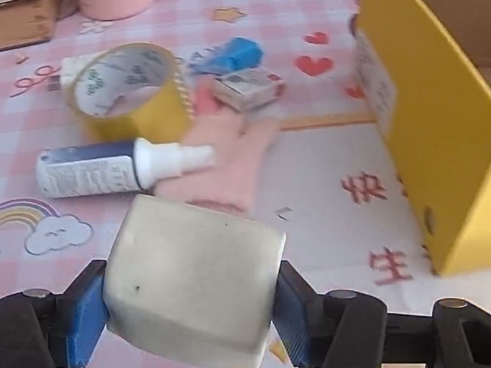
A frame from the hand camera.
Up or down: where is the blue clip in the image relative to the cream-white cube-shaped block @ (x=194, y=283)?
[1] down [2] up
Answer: [2] up
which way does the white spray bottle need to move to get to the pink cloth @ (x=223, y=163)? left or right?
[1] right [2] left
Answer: [1] right
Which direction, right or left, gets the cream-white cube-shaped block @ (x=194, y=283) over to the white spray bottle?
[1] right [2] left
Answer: [2] left
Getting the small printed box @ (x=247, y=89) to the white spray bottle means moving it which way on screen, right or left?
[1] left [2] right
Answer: [1] left
